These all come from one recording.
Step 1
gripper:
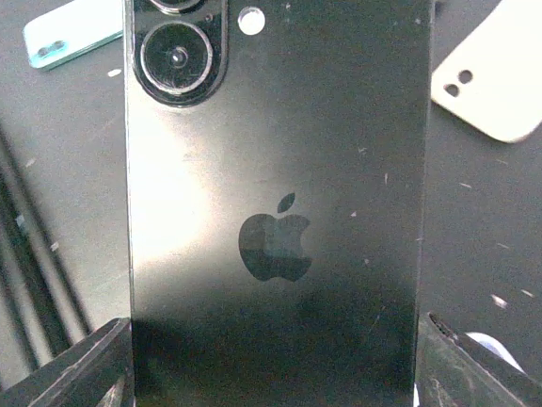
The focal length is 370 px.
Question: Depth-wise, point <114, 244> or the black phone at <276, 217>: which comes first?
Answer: black phone at <276, 217>

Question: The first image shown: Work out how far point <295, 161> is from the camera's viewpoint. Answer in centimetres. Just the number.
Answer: 8.6

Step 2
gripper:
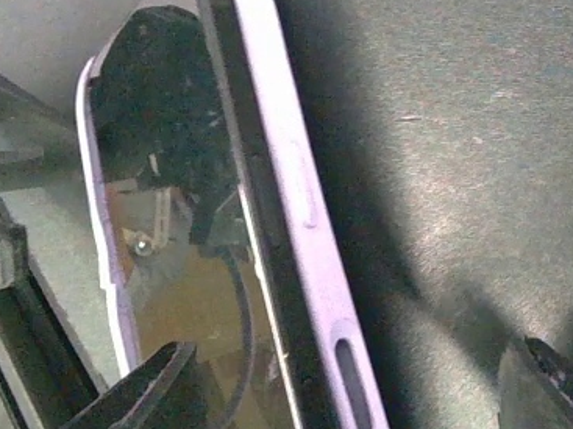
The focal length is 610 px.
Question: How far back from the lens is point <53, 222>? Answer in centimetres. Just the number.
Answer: 21.9

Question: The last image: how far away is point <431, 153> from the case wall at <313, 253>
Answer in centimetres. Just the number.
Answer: 3.0

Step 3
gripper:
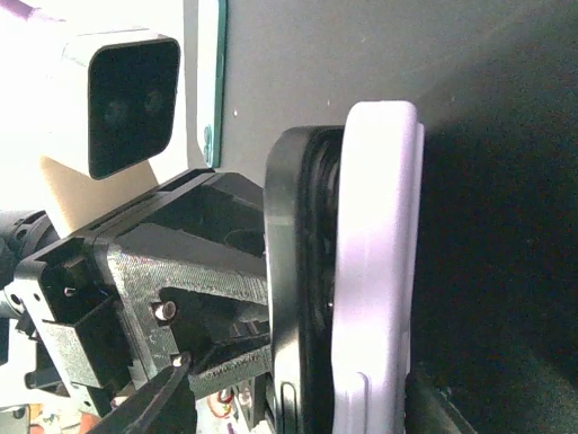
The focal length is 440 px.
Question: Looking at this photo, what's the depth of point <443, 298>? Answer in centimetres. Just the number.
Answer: 13.1

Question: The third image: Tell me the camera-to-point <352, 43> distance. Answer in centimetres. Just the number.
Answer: 16.9

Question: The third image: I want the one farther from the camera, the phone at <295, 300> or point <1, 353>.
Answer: point <1, 353>

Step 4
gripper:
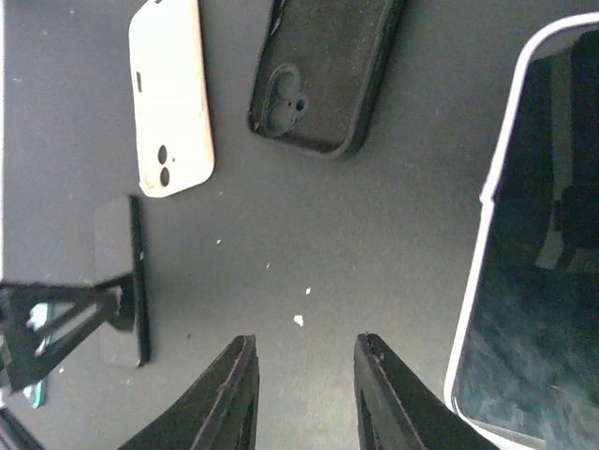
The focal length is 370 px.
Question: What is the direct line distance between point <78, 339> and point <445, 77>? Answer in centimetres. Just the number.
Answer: 29.7

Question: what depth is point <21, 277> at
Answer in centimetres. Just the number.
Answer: 51.5

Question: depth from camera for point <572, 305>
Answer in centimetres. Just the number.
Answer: 11.8

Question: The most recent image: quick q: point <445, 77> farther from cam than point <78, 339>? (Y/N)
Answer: N.

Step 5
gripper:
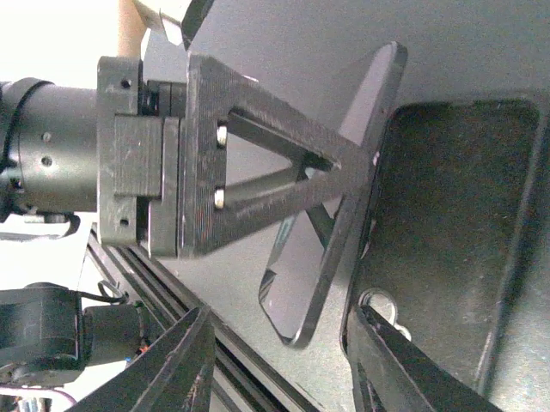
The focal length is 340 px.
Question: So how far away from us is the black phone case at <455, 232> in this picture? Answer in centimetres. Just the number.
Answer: 16.8

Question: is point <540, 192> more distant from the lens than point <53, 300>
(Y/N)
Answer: N.

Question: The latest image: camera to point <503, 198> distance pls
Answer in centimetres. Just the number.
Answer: 15.5

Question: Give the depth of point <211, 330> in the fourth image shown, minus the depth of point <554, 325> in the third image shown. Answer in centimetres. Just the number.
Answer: 15.4

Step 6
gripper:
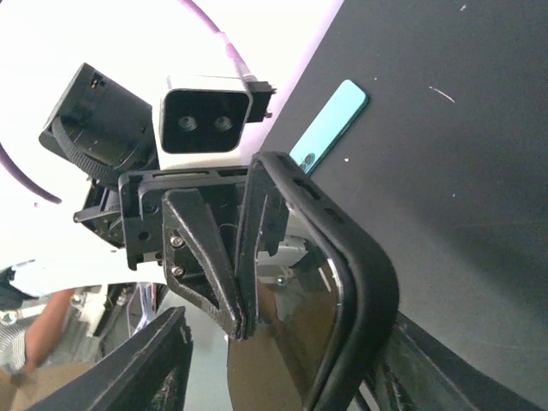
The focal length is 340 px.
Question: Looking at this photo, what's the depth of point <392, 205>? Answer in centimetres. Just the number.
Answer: 34.4

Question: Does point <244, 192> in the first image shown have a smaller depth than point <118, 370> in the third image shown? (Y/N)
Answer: Y.

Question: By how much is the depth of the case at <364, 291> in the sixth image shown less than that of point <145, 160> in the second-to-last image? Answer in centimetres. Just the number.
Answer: 4.1

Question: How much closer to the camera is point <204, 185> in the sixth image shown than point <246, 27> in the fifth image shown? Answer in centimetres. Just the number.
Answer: 15.6

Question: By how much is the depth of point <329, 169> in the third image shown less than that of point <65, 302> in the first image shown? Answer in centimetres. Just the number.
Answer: 18.5

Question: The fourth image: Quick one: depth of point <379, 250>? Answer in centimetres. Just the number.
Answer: 17.4

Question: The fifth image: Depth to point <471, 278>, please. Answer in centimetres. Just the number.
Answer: 16.0

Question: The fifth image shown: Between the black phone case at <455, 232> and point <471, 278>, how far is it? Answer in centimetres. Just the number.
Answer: 2.3

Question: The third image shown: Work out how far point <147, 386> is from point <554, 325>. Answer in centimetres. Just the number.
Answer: 8.7

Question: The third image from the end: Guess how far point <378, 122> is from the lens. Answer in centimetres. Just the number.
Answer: 17.4

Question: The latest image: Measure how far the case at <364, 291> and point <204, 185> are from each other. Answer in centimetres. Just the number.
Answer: 13.1

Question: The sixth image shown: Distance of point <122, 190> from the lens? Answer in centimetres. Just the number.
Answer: 18.3

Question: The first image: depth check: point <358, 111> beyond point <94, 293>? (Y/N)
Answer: N.

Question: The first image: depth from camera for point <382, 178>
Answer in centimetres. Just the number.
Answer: 8.7

